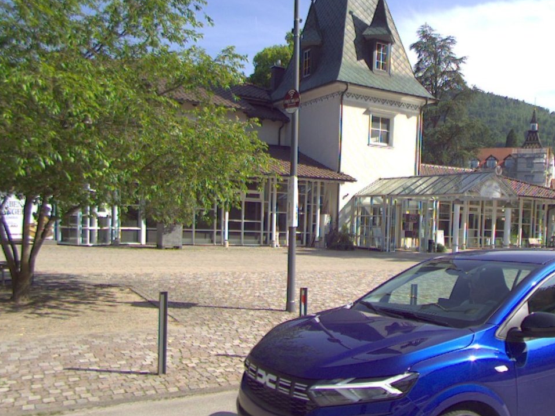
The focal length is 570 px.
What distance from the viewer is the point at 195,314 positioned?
925 centimetres

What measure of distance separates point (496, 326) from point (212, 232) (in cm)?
2391

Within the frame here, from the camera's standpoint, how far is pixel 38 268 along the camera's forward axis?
544 inches

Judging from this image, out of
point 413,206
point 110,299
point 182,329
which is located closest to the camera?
point 182,329

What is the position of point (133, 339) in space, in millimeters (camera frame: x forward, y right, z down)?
(7466, -1842, 1645)

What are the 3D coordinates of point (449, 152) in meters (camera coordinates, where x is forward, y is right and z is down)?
(54.49, 16.57, -5.17)

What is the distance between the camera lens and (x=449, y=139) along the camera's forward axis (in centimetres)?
5442

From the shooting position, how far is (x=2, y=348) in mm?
6885

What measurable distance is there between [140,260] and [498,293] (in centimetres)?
1281

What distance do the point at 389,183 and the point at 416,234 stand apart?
2979 mm

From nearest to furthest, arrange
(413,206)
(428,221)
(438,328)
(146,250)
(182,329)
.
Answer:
(438,328)
(182,329)
(146,250)
(428,221)
(413,206)

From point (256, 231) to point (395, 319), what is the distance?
95.8ft

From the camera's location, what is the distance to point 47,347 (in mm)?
7021

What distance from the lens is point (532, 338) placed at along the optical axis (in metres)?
3.33

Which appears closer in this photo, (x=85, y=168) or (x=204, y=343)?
(x=204, y=343)

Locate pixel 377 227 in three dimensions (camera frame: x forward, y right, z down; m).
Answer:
(28.58, 5.06, 0.95)

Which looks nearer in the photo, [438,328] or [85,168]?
[438,328]

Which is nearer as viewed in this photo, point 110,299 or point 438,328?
point 438,328

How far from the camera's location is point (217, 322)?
28.7ft

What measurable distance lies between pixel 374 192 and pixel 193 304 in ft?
69.7

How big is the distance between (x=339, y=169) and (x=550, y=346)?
25688mm

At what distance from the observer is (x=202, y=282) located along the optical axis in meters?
12.8

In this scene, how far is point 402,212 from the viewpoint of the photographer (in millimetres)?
30003
